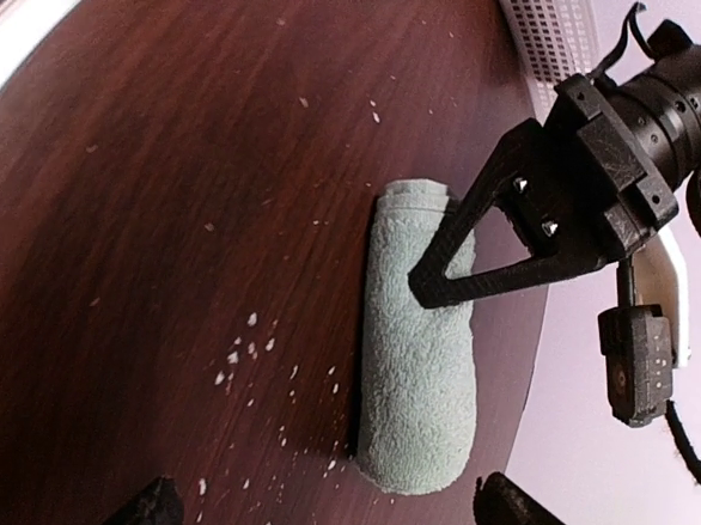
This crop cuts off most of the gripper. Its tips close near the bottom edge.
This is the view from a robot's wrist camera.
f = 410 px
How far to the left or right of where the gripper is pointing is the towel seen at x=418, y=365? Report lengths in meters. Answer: 0.037 meters right.
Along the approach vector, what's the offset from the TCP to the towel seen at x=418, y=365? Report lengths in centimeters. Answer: Approx. 7.5 centimeters.
